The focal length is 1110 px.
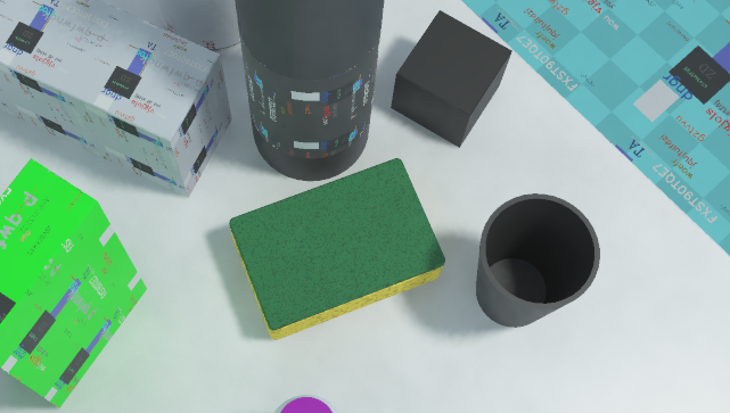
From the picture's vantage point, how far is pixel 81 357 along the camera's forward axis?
643 mm

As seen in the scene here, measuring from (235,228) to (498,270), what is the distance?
166 mm

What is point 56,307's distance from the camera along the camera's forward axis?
56.0 centimetres

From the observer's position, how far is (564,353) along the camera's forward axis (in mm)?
685

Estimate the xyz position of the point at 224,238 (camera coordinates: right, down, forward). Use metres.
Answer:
(-0.088, 0.020, 0.700)

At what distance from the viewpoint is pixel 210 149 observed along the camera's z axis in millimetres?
706

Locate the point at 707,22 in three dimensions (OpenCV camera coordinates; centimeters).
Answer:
(51.1, -27.5, 167.9)

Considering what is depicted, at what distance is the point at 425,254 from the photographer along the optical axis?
26.21 inches

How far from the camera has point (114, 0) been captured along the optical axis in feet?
2.46

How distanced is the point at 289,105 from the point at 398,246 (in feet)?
0.38

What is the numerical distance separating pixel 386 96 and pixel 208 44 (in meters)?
0.12

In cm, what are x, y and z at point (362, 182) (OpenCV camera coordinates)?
(-0.1, -1.5, 67.9)

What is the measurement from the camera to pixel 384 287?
0.66m

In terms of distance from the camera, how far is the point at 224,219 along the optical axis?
27.72 inches

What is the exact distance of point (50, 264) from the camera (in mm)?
521
